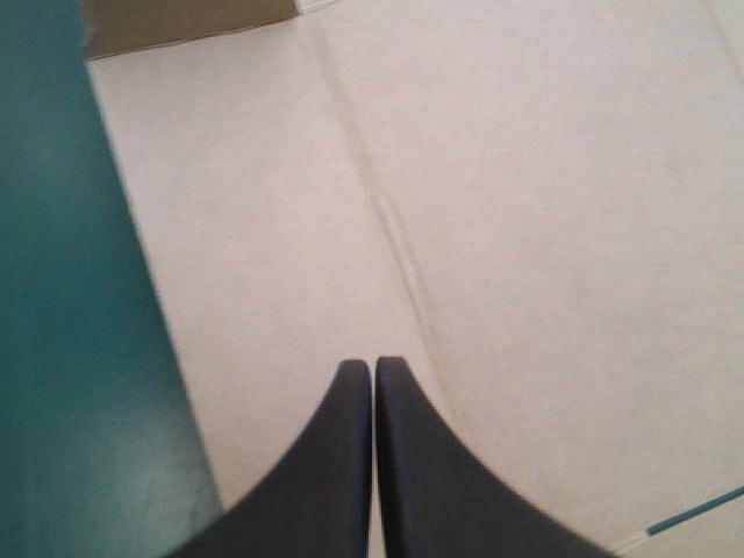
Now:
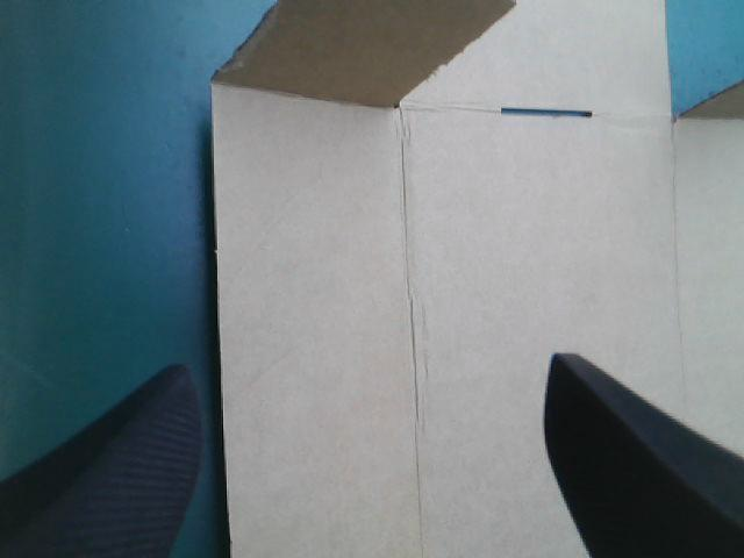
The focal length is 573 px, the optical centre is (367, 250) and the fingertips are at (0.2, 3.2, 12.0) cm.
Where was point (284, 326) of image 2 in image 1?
[225, 260]
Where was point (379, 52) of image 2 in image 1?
out of view
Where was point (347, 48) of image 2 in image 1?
out of view
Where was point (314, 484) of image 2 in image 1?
[301, 405]
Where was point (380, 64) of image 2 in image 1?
out of view
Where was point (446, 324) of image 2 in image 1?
[424, 210]
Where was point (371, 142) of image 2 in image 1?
[279, 56]
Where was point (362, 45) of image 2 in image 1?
out of view
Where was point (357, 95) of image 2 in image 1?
[244, 19]
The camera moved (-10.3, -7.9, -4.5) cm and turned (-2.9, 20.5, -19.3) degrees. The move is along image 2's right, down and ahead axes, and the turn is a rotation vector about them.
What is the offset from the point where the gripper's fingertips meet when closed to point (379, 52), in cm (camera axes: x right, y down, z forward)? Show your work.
In image 1: out of view, so can't triangulate
Depth by eye ~ 23.8 cm
Right of the camera = (x - centre x) * depth / focal length = (379 - 367) * 23.8 / 573 = 0.5 cm
Down from the camera = (y - centre y) * depth / focal length = (52 - 250) * 23.8 / 573 = -8.2 cm
From the fingertips = (right, down, depth) - fingertips = (0.5, -8.2, 23.8) - (0.2, 3.2, 12.0) = (0.3, -11.4, 11.8) cm
If I closed now, would that point be between the fingertips? no
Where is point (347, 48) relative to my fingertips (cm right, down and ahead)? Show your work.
In image 1: out of view, so can't triangulate
Depth by eye ~ 23.4 cm
Right of the camera = (x - centre x) * depth / focal length = (347 - 367) * 23.4 / 573 = -0.8 cm
Down from the camera = (y - centre y) * depth / focal length = (48 - 250) * 23.4 / 573 = -8.2 cm
From the fingertips = (right, down, depth) - fingertips = (-0.8, -8.2, 23.4) - (0.2, 3.2, 12.0) = (-1.0, -11.4, 11.4) cm
If I closed now, would that point be between the fingertips? no
